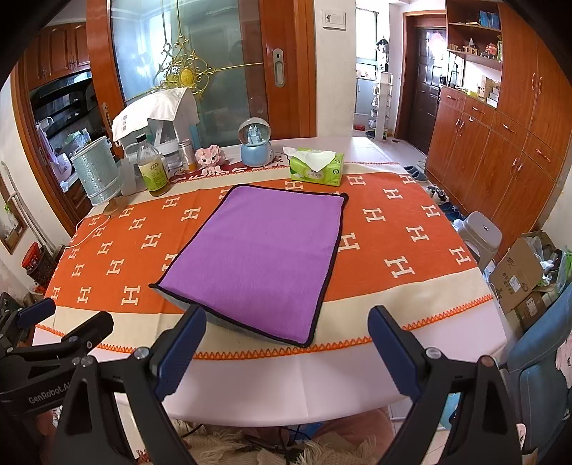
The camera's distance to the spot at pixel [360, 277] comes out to 35.8 cm.
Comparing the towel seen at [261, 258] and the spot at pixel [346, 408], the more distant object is the towel seen at [261, 258].
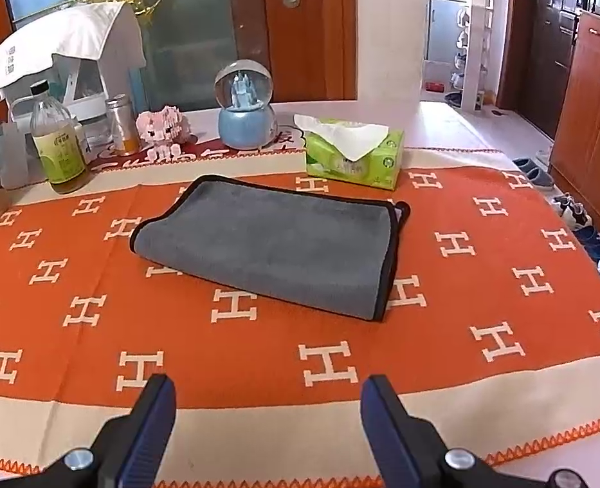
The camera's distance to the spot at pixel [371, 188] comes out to 55.6 cm.
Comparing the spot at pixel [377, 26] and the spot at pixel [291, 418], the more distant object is the spot at pixel [377, 26].
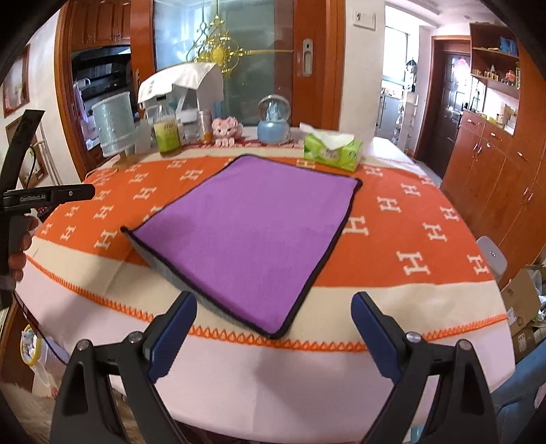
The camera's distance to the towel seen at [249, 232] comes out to 30.2 cm.
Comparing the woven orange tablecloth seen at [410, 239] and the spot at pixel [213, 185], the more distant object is the spot at pixel [213, 185].
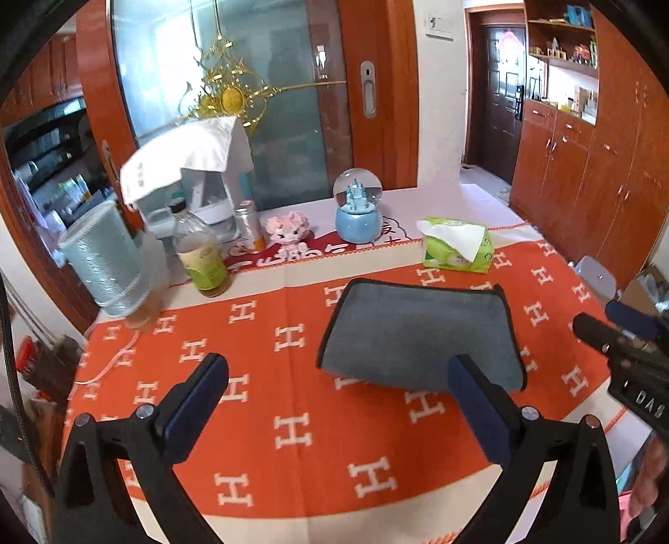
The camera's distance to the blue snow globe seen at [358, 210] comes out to 51.8 cm.
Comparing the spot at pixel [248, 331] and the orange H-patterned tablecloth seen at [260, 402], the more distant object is the spot at pixel [248, 331].
